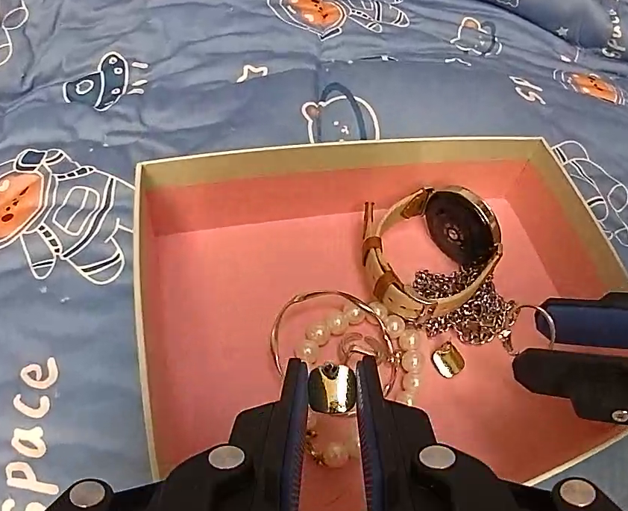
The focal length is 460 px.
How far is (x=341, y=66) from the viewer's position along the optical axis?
0.268 metres

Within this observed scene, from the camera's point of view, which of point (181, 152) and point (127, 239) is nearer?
point (127, 239)

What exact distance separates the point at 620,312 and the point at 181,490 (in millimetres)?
133

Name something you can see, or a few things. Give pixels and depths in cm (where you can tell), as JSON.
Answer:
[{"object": "thin silver ring", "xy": [541, 323]}, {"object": "astronaut-print quilt", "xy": [38, 48], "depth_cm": 25.2}, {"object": "pearl bracelet", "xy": [336, 325]}, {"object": "cream-strap watch", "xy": [456, 228], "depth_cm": 20.6}, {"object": "silver chain", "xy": [471, 310]}, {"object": "wide gold ring", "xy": [333, 390]}]

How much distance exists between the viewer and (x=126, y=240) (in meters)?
0.202

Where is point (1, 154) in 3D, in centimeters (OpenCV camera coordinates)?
(-18.7, -5.9, 22.2)

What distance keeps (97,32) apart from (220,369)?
25.3 cm

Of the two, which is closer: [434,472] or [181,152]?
[434,472]

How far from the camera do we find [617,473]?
0.533 ft

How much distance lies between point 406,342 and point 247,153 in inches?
4.04

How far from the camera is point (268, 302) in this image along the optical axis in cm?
19.7

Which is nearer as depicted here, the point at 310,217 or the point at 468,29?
the point at 310,217

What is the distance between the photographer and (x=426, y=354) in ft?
0.633

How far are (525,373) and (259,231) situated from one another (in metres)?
0.136

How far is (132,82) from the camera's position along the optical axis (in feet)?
0.889

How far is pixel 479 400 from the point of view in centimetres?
18.4

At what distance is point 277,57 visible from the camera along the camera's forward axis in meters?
0.300

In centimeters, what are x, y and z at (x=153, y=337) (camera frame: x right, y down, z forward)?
(-5.6, 2.8, 15.1)
